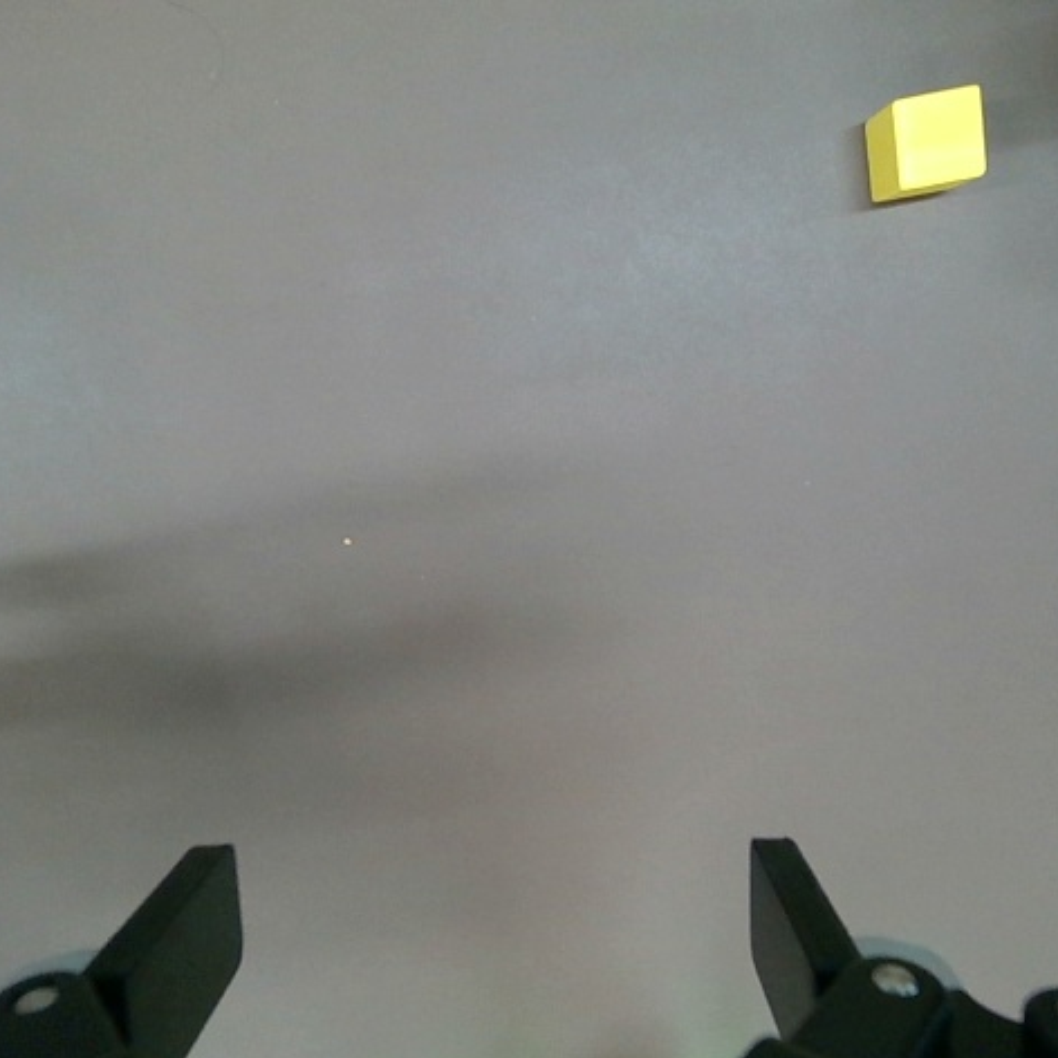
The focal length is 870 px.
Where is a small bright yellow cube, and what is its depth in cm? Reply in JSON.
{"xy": [922, 140], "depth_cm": 49.0}
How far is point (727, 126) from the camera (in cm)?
53.3
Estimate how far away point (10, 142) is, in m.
0.541
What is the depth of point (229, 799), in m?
0.626
